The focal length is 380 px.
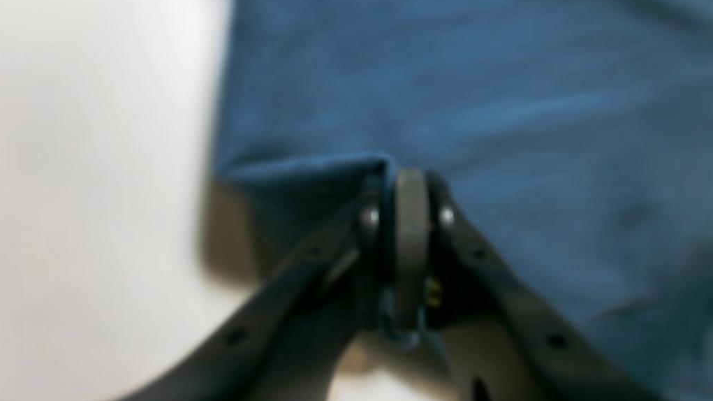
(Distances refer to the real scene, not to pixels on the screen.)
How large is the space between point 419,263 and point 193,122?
0.123m

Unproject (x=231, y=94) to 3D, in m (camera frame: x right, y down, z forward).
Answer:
(-0.054, -0.046, 0.175)

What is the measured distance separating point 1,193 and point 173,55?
8.1cm

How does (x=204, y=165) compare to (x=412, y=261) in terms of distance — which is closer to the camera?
(x=412, y=261)

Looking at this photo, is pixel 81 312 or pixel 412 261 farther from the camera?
pixel 81 312

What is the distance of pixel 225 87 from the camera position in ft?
0.577

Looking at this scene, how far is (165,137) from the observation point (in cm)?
16.8

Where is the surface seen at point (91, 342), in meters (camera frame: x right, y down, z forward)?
(-0.105, 0.057, 0.160)

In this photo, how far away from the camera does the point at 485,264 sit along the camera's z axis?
78mm

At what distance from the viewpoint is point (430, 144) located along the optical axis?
20.5 cm

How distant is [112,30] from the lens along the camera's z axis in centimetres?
16.3

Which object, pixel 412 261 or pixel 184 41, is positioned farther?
pixel 184 41

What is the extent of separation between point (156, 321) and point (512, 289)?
15.3 cm

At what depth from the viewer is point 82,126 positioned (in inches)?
6.29

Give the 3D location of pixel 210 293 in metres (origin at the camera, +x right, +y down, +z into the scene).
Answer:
(-0.063, 0.041, 0.172)

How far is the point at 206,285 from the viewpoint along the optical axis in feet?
0.562

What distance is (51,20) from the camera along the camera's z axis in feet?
0.516

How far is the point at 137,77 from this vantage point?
0.543 ft

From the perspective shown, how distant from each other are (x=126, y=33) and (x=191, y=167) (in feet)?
0.189

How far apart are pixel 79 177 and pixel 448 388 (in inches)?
7.83

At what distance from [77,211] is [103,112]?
4.0 cm
